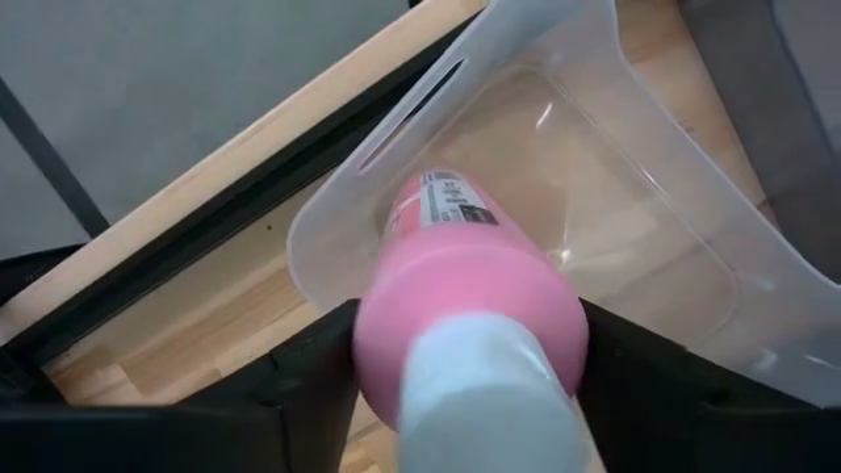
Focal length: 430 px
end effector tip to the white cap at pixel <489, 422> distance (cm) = 5.5
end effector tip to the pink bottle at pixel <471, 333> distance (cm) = 4.1
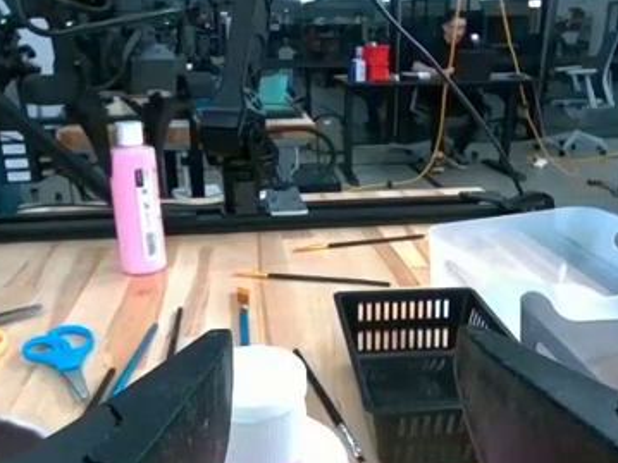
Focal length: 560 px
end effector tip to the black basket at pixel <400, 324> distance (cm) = 34.5
